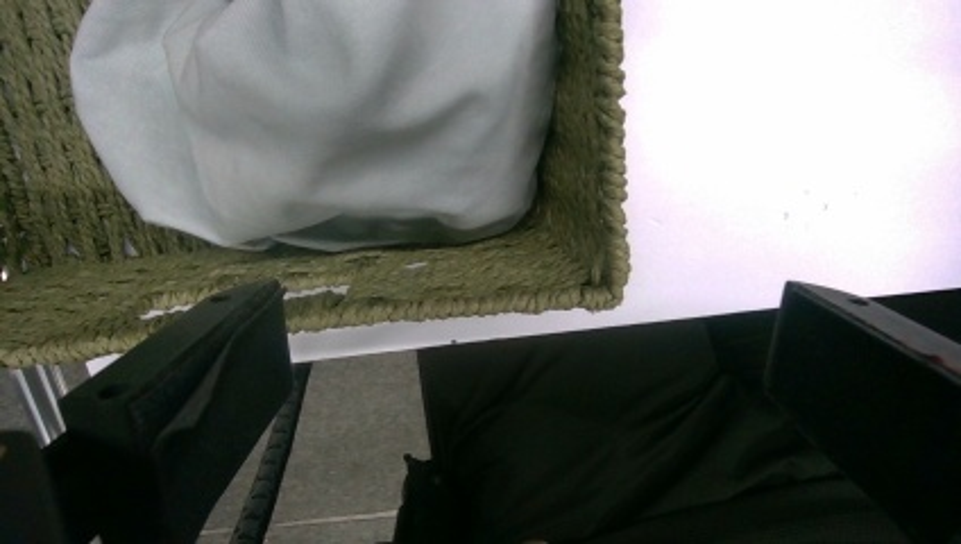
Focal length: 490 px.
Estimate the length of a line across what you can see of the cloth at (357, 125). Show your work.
Real size: about 17.0 cm
Endpoints: (84, 125), (545, 125)
Apparent size = 545 - 84 = 461 px
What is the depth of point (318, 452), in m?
1.046
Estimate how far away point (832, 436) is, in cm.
7.9
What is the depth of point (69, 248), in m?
0.242
